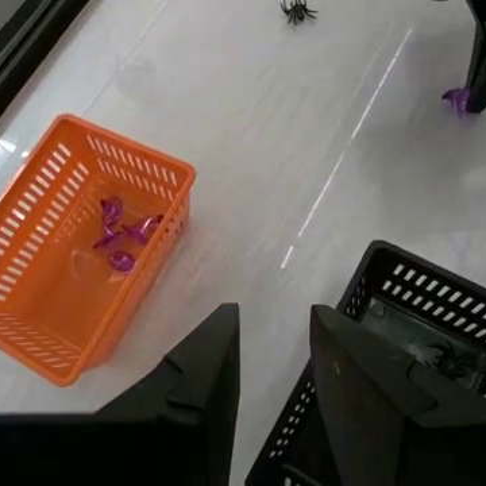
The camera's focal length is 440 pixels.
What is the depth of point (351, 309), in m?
0.262
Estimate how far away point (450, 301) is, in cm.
25.6
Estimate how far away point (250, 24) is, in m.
0.384
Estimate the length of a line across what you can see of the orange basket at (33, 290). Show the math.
Real size ≈ 15.1 cm
Edge pixels: (4, 352), (134, 142)
Apparent size = √((134 - 4)² + (352 - 142)²) = 247 px
